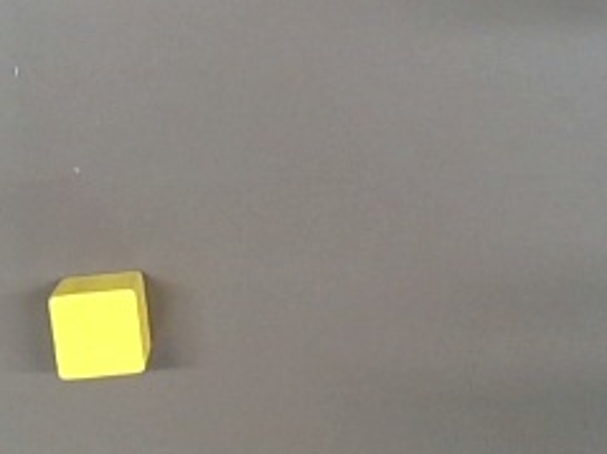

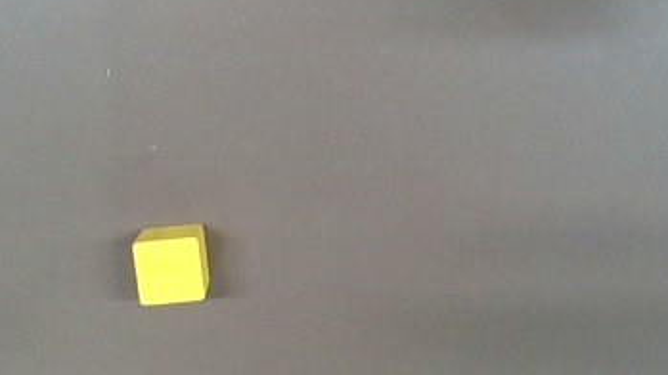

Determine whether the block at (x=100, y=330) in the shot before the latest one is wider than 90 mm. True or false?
false
